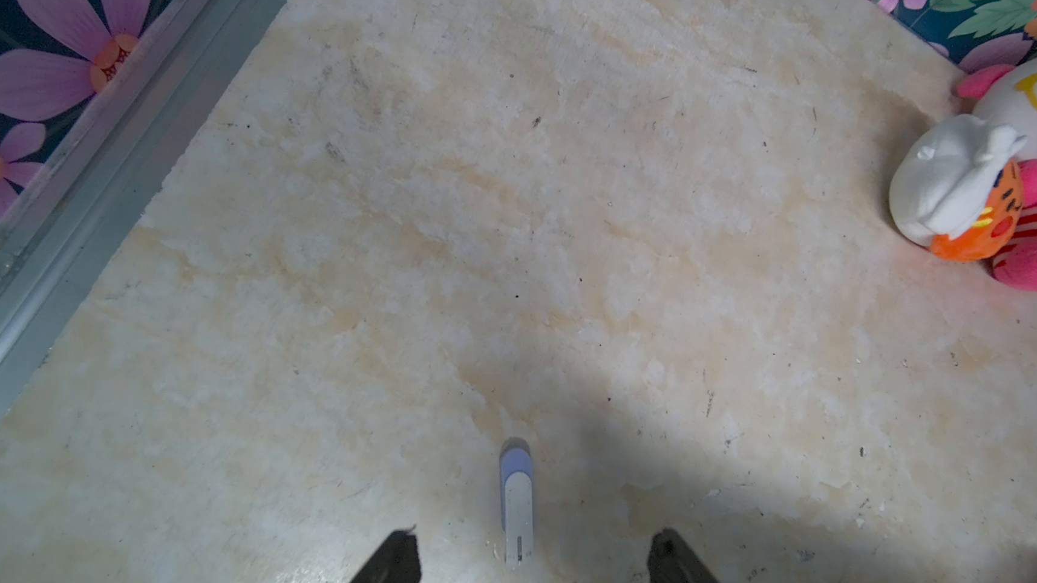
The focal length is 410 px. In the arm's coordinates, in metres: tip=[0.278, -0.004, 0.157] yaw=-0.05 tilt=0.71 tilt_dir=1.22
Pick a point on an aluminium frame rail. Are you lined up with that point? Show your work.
Aluminium frame rail: pixel (73, 175)
Going straight down, the gripper lands at: (481, 464)
Gap right in the image ≈ -0.233 m
Gap up in the image ≈ 0.154 m
Image right, in the arm's axes = (cos(yaw), sin(yaw)) = (cos(-0.05), sin(-0.05)) = (0.999, -0.050)
Image up, in the arm's axes = (-sin(yaw), cos(yaw)) = (0.050, 0.999)
Move = gap right · image right + gap up · image up = -0.233 · (0.999, -0.050) + 0.154 · (0.050, 0.999) = (-0.225, 0.165) m
New position = tip + move = (0.278, -0.004) + (-0.225, 0.165) = (0.053, 0.161) m
Length of the move = √((-0.225)² + 0.165²) = 0.279 m
Lined up (within 0.02 m)? 0.279 ≥ 0.02, so no
